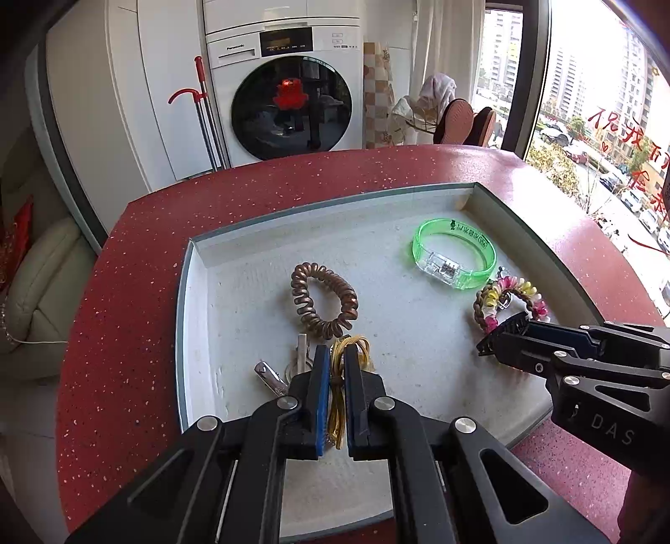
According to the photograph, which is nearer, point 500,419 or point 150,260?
point 500,419

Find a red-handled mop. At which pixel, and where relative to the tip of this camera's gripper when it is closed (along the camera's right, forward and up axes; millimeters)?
(200, 113), offset (-433, 465, 581)

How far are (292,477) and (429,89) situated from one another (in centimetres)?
104.9

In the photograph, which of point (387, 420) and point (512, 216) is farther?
point (512, 216)

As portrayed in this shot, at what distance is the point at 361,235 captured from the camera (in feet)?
0.732

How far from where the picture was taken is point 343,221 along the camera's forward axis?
22.1 cm

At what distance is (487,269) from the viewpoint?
0.176 m

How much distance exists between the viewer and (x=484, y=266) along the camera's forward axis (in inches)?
7.72

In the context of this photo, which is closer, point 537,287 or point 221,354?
point 221,354

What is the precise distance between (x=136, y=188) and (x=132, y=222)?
54.4 cm

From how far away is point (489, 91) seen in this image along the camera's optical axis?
1.175 m

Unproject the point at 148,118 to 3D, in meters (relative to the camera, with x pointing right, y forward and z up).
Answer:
(-0.705, 0.612, 0.625)

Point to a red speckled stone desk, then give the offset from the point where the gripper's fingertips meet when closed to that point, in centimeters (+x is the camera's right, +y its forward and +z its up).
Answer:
[138, 268], offset (-21.7, 8.9, 5.5)

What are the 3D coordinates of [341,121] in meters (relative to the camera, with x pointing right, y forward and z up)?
(0.013, 0.948, 0.704)

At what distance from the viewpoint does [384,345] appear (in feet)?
0.520

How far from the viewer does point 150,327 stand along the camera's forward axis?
0.571 ft

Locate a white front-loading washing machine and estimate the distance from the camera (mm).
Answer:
(288, 83), 747 mm

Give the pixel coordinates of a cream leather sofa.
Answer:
(38,288)

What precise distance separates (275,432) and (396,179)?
1.011ft

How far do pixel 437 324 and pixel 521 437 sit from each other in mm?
101

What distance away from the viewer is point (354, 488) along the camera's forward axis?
106 millimetres
